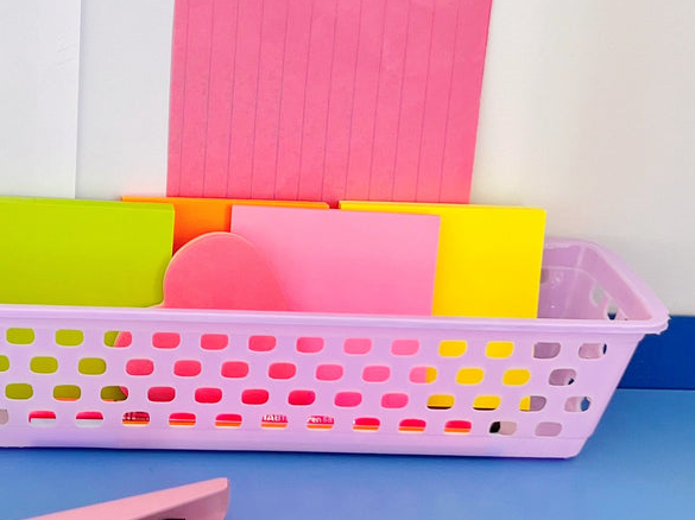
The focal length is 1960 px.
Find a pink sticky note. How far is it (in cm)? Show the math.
Location: (324, 90)
Edge pixels: (174, 95), (481, 86)
Size in pixels = sqrt((481 - 174)**2 + (95 - 86)**2) = 307 px
True size ~ 11.0 cm
Depth = focal length * true size / size in pixels = 1960 * 11.0 / 307 = 70.2 cm
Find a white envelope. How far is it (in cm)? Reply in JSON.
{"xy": [86, 61], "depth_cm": 69.0}
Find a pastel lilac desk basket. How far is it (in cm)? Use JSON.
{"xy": [280, 368], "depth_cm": 66.0}
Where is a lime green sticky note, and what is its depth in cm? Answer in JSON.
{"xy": [64, 252], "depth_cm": 68.1}
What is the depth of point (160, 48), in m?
0.690
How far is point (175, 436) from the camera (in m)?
0.665
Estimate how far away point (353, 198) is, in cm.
71.0
